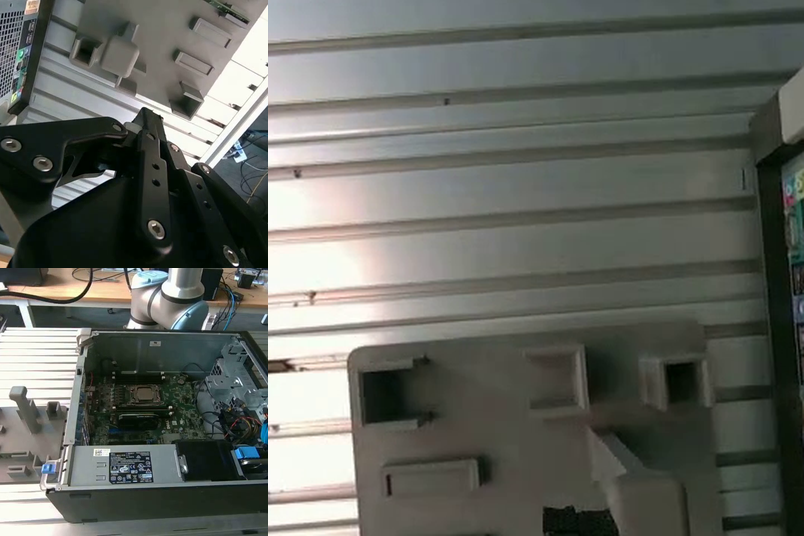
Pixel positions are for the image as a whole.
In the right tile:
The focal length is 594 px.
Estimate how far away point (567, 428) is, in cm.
35.7
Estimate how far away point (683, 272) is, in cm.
37.1
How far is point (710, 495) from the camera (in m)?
0.36
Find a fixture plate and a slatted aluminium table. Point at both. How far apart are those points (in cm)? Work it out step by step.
Fixture plate: at (515, 438), depth ≈ 35.6 cm
Slatted aluminium table: at (484, 167), depth ≈ 37.0 cm
Gap across the image ≈ 16.7 cm
Depth gap = 37.0 - 35.6 = 1.4 cm
Straight-line distance = sqrt(gap across the image^2 + depth gap^2) = sqrt(16.7^2 + 1.4^2) = 16.8 cm
